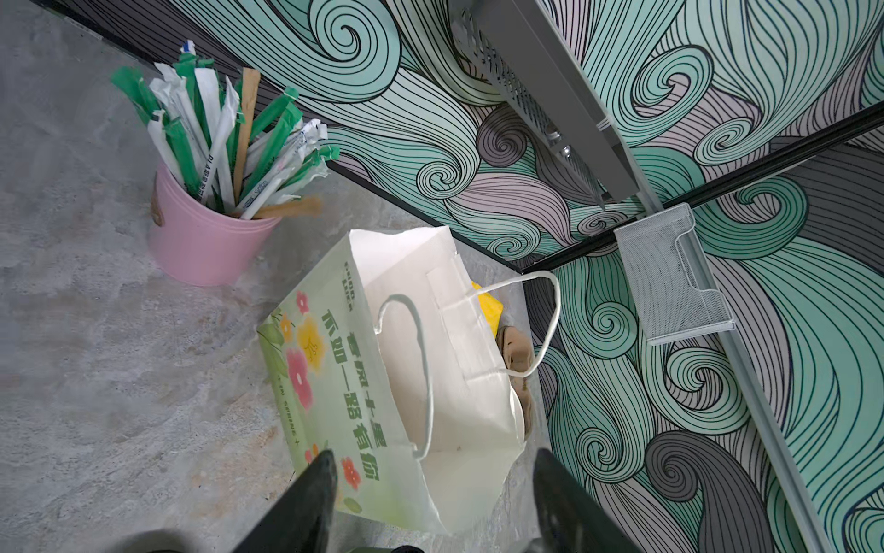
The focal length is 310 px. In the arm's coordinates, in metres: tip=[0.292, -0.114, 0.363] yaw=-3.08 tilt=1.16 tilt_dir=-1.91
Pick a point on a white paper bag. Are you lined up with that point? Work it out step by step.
White paper bag: at (334, 374)
Where the gripper would land if lowered vertically: (206, 473)
Offset right in the image: about 0.046 m
Offset up in the image: about 0.070 m
Image right, in the arm's axes = (cos(yaw), sin(yaw)) = (cos(-3.08), sin(-3.08)) = (-0.998, -0.062)
Image up, in the arm's axes = (-sin(yaw), cos(yaw)) = (0.062, -0.998)
Move = offset right * image right + offset up * image up = 0.046 * (-0.998, -0.062) + 0.070 * (0.062, -0.998) = (-0.042, -0.073) m
New position = tip + move = (0.292, -0.114) + (-0.042, -0.073) = (0.250, -0.187) m
Length of the move = sqrt((-0.042)^2 + (-0.073)^2) = 0.084 m
Lined up (within 0.02 m)? 0.084 >= 0.02, so no
